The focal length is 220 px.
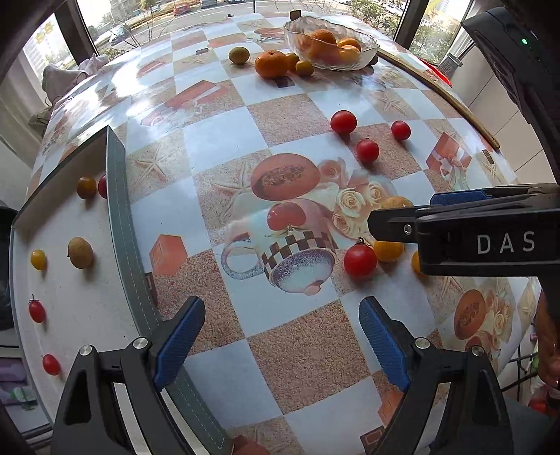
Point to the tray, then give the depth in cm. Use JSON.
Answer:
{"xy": [119, 217], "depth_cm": 12.0}

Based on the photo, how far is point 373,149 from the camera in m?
0.154

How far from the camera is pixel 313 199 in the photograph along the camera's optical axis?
0.154 m

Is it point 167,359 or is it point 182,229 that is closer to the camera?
point 167,359

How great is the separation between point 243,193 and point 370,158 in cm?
10.5

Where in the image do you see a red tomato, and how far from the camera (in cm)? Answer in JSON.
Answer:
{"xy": [359, 260], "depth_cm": 12.6}

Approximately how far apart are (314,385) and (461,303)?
14.2cm

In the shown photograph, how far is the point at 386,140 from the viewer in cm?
17.7

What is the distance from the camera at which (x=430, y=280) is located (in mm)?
140

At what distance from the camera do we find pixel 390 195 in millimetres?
158

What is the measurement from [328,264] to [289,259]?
27mm

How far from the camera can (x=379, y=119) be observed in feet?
0.610

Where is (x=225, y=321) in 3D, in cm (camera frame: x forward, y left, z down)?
(12.9, 3.6, 5.3)

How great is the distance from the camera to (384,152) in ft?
0.566

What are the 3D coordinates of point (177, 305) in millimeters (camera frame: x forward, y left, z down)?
(130, 71, 45)

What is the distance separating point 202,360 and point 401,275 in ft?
0.500

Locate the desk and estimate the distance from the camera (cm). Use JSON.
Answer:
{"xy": [217, 140], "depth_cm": 16.8}

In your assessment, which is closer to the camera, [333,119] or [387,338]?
[387,338]

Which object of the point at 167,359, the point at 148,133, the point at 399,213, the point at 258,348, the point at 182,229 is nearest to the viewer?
the point at 167,359

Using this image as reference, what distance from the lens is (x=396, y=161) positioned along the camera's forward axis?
170 mm
